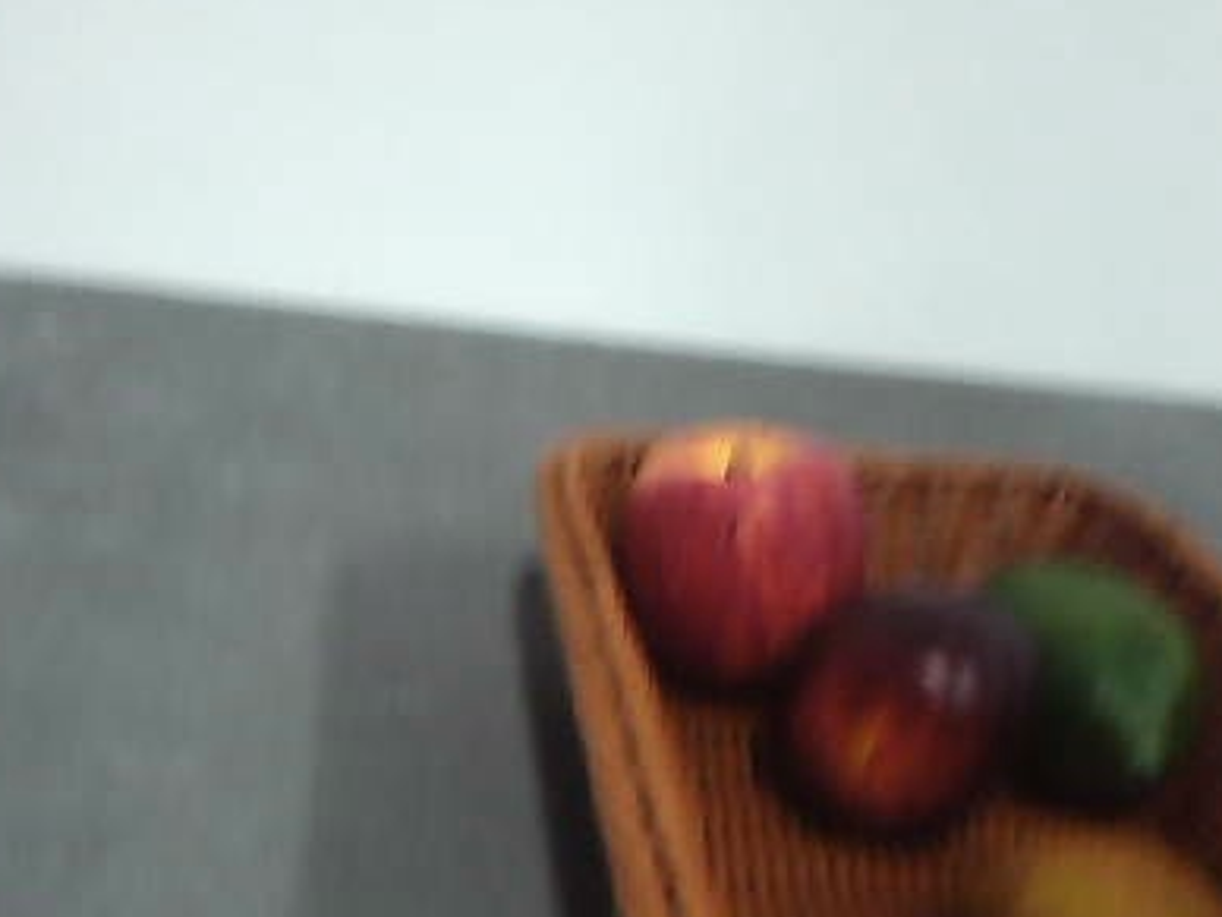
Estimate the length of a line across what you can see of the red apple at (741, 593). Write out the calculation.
Real size ≈ 7.3 cm
Endpoints: (741, 426), (741, 685)
Size in the image = 685 - 426 = 259 px
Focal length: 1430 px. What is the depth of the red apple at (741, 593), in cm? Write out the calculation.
Distance = focal length * real size / size in the image = 1430 * 7.3 / 259 = 40.3 cm
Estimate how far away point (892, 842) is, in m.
0.346
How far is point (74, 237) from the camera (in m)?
0.677
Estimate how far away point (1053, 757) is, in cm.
36.5
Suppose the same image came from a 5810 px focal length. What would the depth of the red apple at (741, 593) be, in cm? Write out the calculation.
Distance = focal length * real size / size in the image = 5810 * 7.3 / 259 = 163.8 cm
